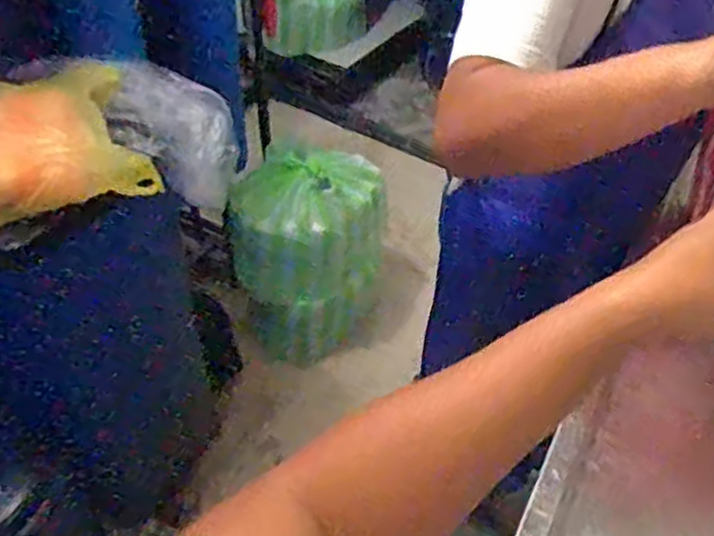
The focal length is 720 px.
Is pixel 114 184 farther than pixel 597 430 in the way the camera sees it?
Yes

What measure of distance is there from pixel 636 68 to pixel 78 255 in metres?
0.833

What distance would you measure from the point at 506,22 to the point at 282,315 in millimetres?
1051

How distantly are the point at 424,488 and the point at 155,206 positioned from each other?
82.9 cm

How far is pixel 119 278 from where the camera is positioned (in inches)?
44.93

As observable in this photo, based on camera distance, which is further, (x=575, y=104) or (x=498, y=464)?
(x=575, y=104)

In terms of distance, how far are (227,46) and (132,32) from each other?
0.751ft

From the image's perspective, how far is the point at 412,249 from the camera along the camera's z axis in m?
1.892

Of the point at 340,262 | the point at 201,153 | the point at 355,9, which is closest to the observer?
the point at 201,153

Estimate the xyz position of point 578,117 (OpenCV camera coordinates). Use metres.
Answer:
(0.169, -0.114, 0.521)

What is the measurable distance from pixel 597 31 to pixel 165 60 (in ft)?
2.801

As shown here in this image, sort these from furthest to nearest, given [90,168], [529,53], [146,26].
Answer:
[146,26], [90,168], [529,53]

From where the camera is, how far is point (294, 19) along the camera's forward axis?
230.6 centimetres

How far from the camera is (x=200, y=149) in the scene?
3.712 feet

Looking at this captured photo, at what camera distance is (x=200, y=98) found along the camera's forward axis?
1.148 metres

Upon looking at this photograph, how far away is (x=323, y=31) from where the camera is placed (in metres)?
2.409

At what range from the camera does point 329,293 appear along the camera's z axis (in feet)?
5.443

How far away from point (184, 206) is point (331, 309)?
23.65 inches

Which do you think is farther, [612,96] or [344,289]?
[344,289]

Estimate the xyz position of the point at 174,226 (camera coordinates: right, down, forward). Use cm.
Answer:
(-27.7, -6.6, 116.3)

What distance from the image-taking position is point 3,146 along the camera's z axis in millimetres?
950

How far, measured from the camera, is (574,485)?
0.612 meters

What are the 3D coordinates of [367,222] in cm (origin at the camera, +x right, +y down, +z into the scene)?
(3.2, -10.7, 165.1)
